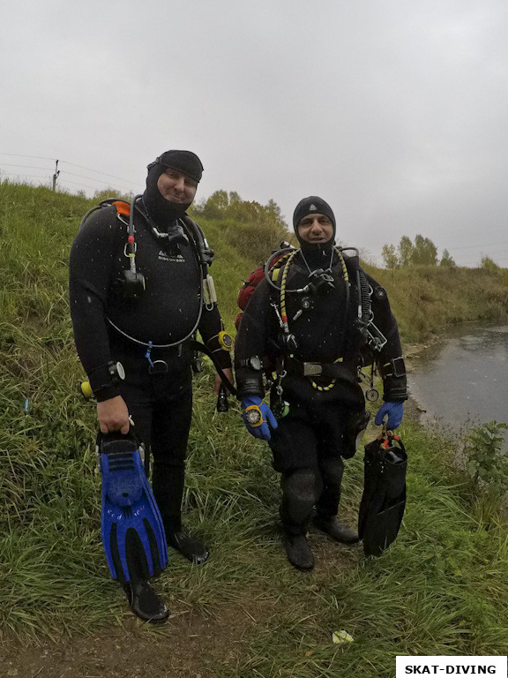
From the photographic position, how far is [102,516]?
2.13 m

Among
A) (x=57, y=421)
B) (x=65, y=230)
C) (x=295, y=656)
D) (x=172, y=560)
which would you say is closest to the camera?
(x=295, y=656)

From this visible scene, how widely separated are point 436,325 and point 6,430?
17.5 meters

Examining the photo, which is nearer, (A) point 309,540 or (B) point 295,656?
(B) point 295,656

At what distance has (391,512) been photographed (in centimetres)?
257

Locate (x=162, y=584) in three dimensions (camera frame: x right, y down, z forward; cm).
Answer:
(-52, 140, 241)

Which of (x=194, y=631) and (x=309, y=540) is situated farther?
(x=309, y=540)

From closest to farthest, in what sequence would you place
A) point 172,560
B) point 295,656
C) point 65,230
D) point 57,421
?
point 295,656 < point 172,560 < point 57,421 < point 65,230

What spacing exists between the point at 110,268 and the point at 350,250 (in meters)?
1.52

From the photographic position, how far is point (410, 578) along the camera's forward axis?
2.66 meters

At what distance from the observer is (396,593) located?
8.17 ft

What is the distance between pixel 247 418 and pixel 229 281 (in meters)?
7.48

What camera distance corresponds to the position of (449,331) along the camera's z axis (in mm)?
17453

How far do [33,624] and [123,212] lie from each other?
6.89 feet

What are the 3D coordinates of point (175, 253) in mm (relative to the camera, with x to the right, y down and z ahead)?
(-425, -459, 2286)

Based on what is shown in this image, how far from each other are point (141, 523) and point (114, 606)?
0.53 meters

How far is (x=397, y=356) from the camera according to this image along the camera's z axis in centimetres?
269

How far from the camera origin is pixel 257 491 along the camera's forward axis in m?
3.37

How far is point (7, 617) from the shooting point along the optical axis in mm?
2109

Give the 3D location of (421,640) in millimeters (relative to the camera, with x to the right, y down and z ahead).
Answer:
(896, 1614, 2254)

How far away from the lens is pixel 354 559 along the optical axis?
9.14ft

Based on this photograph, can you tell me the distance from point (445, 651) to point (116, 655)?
5.55 ft

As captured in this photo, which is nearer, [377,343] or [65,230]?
[377,343]
